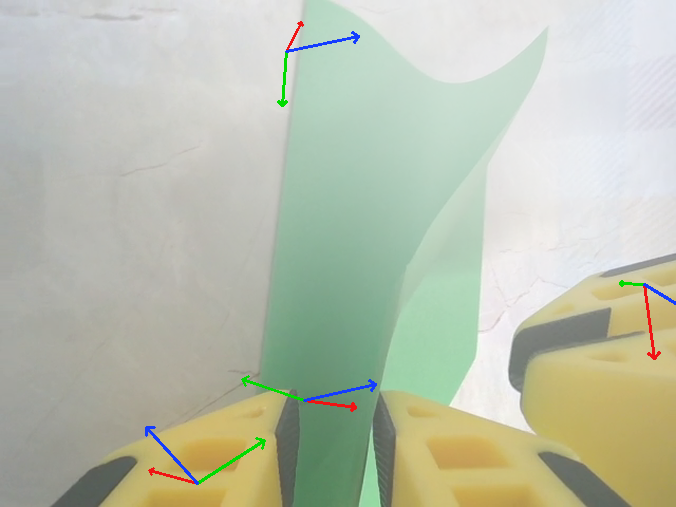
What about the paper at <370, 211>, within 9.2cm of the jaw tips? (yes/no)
yes
